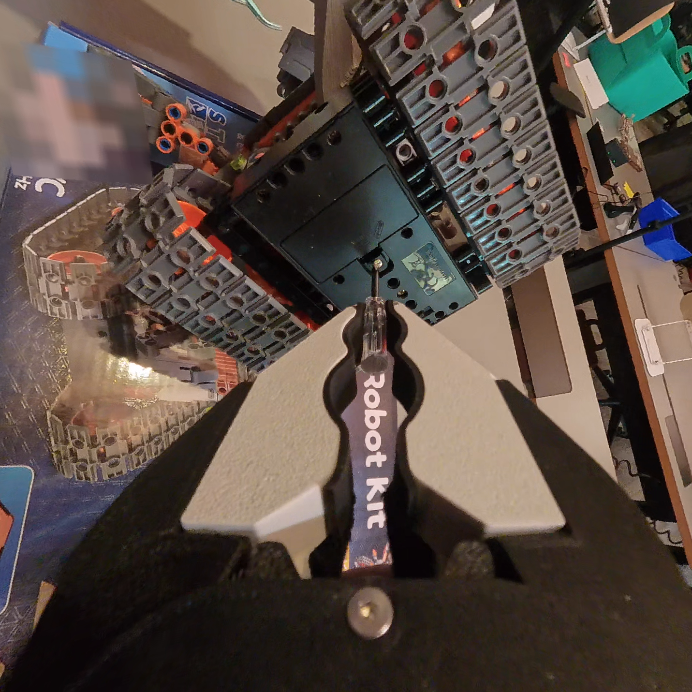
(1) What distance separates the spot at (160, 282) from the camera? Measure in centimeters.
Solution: 16.4 centimeters
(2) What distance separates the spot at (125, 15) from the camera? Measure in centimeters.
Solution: 29.9 centimeters
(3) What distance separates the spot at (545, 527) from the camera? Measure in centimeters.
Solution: 6.1 centimeters
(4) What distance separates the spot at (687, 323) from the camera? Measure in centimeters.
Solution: 138.4 centimeters
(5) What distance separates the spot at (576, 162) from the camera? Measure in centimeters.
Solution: 160.5 centimeters
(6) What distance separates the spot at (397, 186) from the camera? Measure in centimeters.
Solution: 14.1 centimeters
